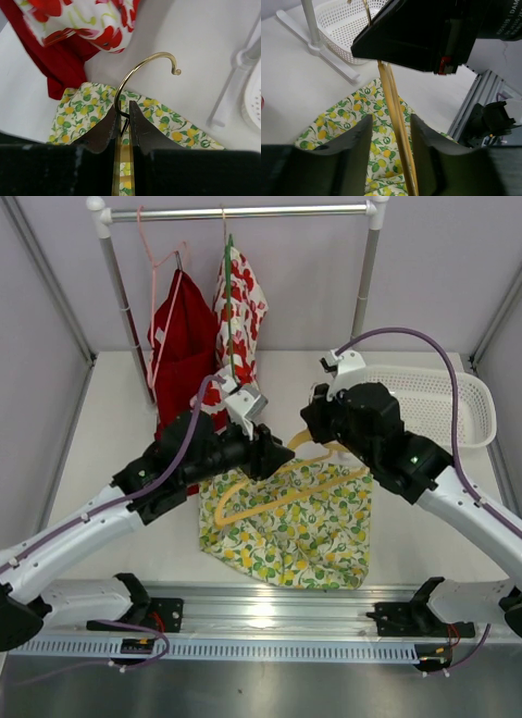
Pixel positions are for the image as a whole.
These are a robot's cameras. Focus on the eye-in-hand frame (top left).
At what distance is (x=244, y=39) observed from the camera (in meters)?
0.513

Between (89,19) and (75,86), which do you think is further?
(75,86)

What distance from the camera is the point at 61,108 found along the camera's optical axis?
47.0 centimetres

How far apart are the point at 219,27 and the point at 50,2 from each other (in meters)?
0.488

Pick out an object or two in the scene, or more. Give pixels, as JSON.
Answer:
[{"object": "brass hook", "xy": [137, 67]}]

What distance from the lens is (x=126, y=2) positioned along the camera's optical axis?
0.303 metres

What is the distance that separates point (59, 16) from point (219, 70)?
1.384ft

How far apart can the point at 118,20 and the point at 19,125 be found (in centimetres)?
43.7

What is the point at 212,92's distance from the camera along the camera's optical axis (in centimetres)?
47.7

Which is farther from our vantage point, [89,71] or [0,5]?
[89,71]

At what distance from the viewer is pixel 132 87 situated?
0.508 metres

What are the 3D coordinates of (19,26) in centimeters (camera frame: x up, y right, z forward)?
(13.7, -21.4, 34.8)

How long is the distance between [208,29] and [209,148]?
330mm

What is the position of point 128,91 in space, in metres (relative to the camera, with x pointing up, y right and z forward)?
(0.022, -0.008, 0.500)

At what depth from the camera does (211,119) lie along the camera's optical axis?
0.453 meters

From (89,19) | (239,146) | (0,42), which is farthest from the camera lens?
(0,42)

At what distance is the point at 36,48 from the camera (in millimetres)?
393

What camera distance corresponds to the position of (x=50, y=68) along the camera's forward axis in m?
0.454
